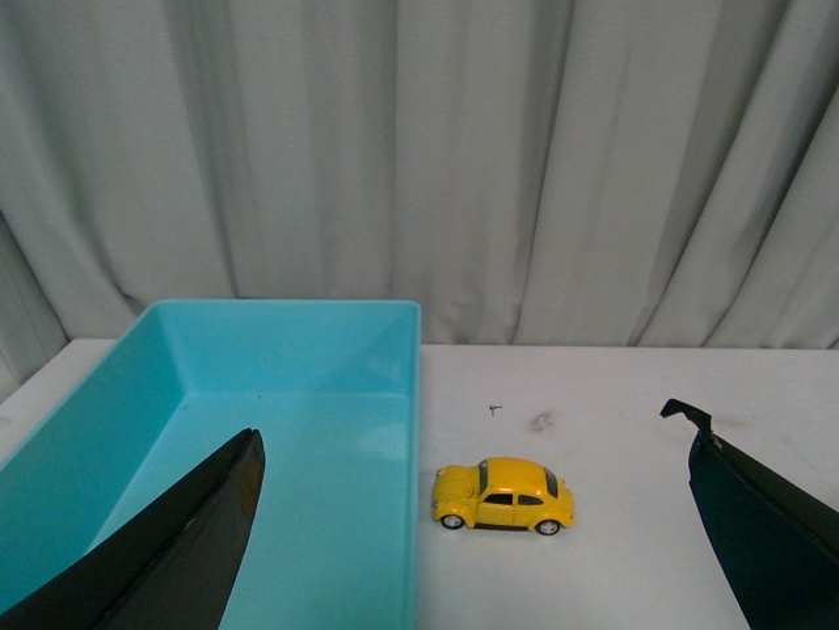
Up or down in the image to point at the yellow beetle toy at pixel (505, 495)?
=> down
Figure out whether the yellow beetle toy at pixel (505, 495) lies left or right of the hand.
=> right
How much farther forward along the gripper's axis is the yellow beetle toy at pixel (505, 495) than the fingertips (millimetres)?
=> 179
